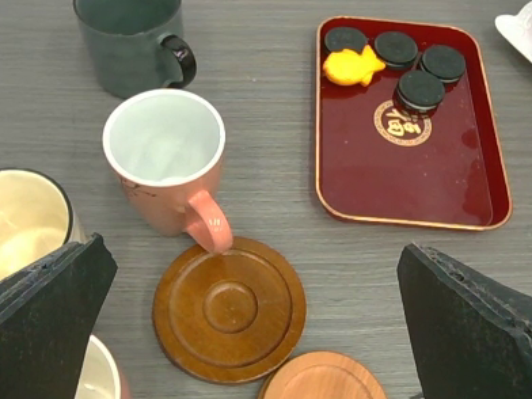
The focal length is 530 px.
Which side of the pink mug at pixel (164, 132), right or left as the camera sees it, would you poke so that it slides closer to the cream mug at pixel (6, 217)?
right
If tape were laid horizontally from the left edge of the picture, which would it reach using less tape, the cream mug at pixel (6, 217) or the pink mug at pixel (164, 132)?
the cream mug
